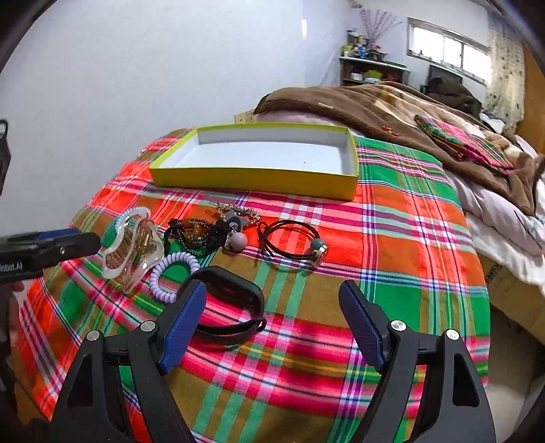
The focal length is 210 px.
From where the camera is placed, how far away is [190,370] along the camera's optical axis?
0.113 meters

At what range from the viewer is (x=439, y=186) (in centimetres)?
23.1

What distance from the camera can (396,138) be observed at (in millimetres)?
398

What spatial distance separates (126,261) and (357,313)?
175 mm

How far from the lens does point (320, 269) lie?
0.166m

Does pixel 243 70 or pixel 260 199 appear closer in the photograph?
pixel 260 199

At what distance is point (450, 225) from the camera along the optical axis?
0.586 feet

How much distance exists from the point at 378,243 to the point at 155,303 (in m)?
0.206

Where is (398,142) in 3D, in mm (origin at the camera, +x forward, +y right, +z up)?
(389, 296, 198)

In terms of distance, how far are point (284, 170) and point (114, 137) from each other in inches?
35.57

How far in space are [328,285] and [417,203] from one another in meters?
0.162

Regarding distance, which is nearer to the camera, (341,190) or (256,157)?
(341,190)

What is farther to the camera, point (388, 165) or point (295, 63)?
point (295, 63)

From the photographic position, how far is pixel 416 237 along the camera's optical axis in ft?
0.573

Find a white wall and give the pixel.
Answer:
(136, 68)

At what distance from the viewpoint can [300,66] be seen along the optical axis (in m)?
1.294

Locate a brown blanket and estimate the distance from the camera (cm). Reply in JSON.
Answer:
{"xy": [374, 106], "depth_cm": 52.3}

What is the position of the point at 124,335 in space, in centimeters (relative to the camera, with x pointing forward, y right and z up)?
(6.3, -6.1, -4.4)

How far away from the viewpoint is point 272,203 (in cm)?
22.6
